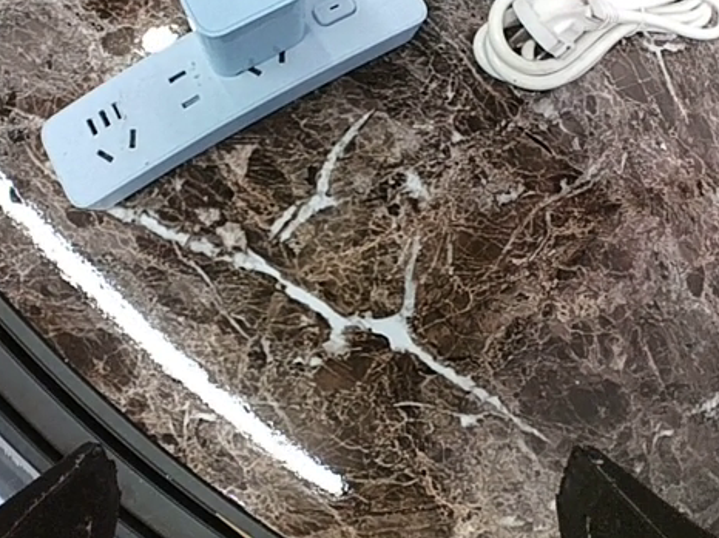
Moving straight along its axis, the tool tip reaches the level of the blue power strip after 5.5 inches.
The gripper's vertical error to the blue power strip, expressed in its own frame, is 1.5 inches up.
The horizontal offset in the image from the tool tip to the blue power strip is 2.7 inches to the left.
